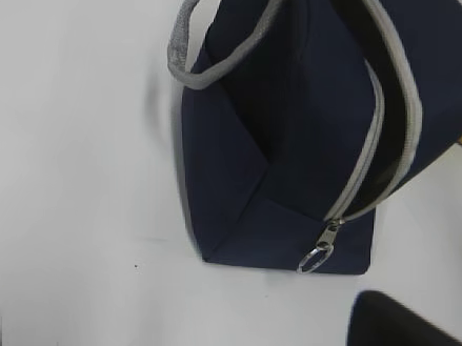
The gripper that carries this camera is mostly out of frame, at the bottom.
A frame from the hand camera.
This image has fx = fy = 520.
Along its own axes, the gripper should go toward the bag at pixel (338, 76) by 87 millimeters right and 34 millimeters up.
Only counting the approach direction, the bag at pixel (338, 76) is forward of the fingertip plane by 181 millimeters.
The grey strap at pixel (176, 47) is at a depth of 413 millimeters.
Going by the hand-eye camera, the hand must shift toward the grey strap at pixel (176, 47) up.
